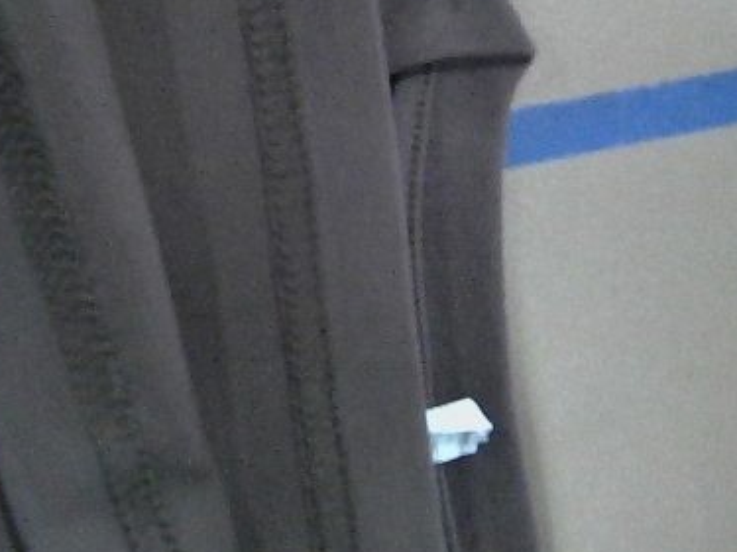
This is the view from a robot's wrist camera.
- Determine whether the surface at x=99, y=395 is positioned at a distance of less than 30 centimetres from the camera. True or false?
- True.
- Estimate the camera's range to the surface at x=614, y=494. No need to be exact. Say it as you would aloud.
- Seventeen centimetres.
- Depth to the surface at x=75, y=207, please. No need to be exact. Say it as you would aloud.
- Thirteen centimetres.
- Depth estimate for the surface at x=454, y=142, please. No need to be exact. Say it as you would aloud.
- Fifteen centimetres.
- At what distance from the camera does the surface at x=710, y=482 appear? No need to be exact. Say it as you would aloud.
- Eighteen centimetres.
